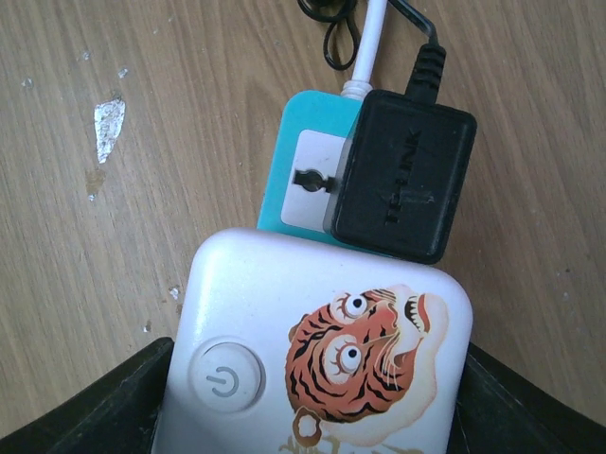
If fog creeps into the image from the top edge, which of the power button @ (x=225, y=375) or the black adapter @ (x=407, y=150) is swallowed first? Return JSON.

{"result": "the black adapter"}

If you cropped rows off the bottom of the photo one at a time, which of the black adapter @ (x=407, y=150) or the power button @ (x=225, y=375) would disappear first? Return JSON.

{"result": "the power button"}

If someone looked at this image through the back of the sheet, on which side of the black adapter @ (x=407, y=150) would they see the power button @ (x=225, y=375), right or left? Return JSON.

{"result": "right"}

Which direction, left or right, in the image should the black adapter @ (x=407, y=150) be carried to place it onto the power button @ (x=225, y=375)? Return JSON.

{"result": "left"}

